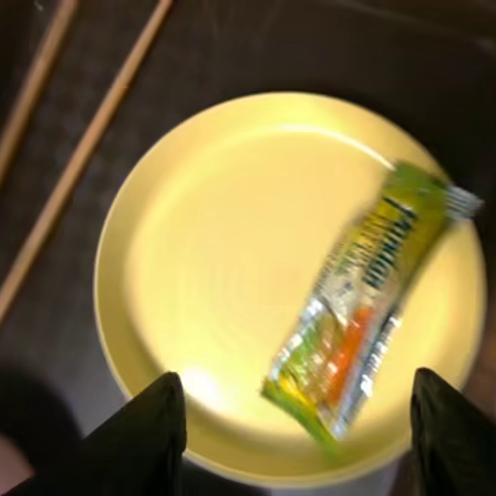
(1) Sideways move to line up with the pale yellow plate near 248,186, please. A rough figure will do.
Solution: Just about 2 centimetres left.
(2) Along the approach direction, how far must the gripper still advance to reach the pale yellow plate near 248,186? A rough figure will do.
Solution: Around 15 centimetres forward.
